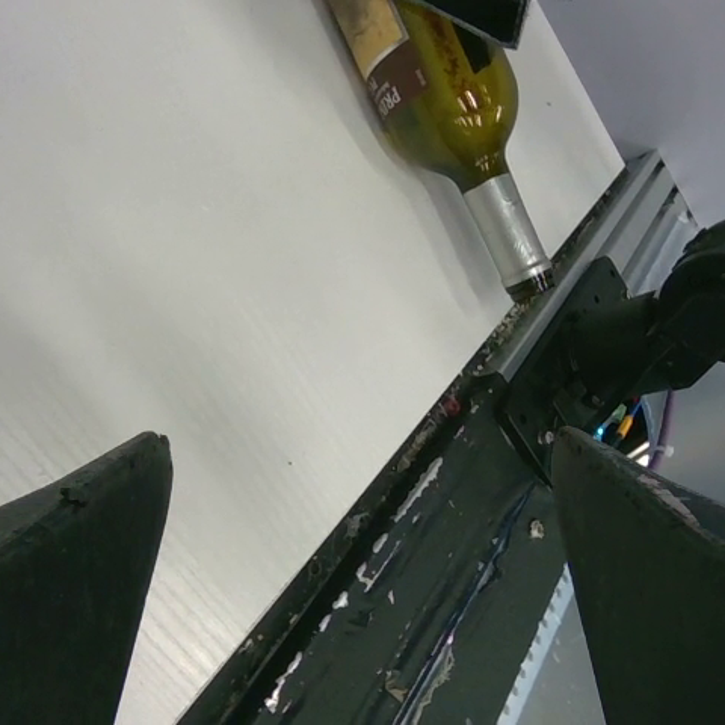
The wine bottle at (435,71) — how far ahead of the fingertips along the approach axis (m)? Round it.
Roughly 0.25 m
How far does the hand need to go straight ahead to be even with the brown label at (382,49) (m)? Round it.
Roughly 0.26 m
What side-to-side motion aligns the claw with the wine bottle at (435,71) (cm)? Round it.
Right 4 cm
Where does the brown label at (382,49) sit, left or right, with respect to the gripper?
Right
